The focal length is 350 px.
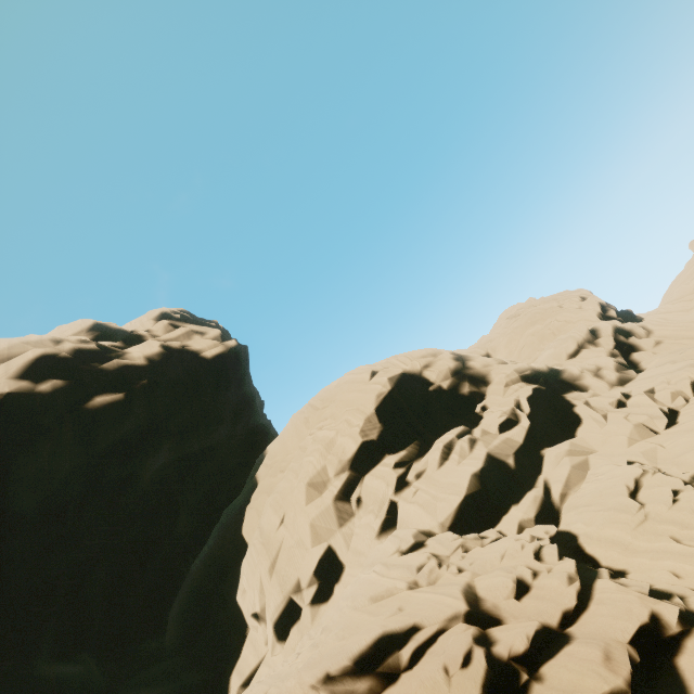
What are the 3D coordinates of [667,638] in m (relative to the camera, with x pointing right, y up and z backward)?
(6.05, -5.50, -6.55)

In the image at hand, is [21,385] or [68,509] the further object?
[21,385]

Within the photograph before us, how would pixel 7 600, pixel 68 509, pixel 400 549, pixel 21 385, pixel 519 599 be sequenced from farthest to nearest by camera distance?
pixel 21 385 → pixel 68 509 → pixel 7 600 → pixel 400 549 → pixel 519 599

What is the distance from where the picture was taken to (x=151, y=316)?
37.7 meters

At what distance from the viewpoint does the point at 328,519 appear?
13.9 meters

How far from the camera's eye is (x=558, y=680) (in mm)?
5848

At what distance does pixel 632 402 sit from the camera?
760 inches

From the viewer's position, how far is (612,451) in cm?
1566

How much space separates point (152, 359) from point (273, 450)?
14.0m

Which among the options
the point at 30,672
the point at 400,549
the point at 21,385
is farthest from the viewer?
the point at 21,385

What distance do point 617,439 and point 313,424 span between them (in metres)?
15.1

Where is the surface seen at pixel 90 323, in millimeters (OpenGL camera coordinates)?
(-23765, 2160, -32156)

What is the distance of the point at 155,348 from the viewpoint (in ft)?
94.8

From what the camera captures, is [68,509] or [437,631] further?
[68,509]

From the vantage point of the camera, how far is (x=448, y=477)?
541 inches

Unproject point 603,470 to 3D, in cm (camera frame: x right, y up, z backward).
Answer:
(1019, -489, -1379)

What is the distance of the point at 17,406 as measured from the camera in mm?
20172

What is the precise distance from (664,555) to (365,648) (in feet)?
27.8

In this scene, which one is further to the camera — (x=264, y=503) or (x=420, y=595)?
(x=264, y=503)

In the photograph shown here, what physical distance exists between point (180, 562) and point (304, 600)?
1154 cm

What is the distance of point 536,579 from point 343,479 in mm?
7815

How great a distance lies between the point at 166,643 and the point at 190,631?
3.75ft

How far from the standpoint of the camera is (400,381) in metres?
19.1
